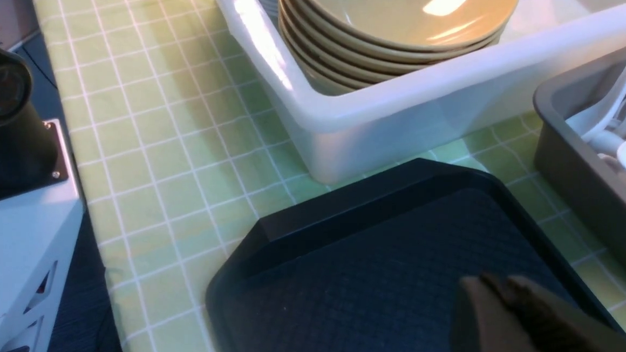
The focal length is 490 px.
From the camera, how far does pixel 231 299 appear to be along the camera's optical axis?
399mm

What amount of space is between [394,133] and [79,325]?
0.959 m

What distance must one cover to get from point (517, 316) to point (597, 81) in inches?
15.85

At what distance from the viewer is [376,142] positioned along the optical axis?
1.314 feet

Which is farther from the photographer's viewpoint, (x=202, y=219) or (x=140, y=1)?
(x=140, y=1)

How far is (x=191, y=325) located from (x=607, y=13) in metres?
0.408

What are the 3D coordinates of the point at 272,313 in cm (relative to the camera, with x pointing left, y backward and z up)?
(3.2, -39.2, -11.0)

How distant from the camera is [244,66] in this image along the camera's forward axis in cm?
54.8

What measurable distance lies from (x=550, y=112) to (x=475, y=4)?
0.363 ft

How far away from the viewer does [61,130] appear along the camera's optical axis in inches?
18.83

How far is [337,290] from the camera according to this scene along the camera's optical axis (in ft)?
1.319

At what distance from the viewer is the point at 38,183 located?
445mm

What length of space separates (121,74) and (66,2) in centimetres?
15.5

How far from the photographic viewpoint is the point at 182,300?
40.1 cm

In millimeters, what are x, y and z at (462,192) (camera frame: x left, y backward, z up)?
(-138, -452, -15)

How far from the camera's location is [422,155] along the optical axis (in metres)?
0.464

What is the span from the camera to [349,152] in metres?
0.399

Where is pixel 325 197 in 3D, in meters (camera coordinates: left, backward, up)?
(-0.010, -0.420, -0.018)

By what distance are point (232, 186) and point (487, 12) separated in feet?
0.882

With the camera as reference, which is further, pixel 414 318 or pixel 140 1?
pixel 140 1

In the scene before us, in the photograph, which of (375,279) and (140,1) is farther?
(140,1)
